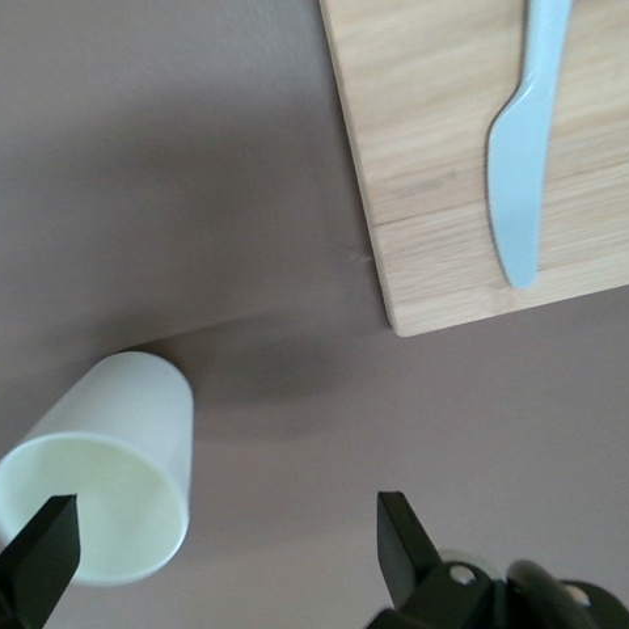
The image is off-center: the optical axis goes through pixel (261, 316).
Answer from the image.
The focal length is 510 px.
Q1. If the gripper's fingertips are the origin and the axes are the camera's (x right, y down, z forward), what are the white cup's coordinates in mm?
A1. (-40, -27, 52)

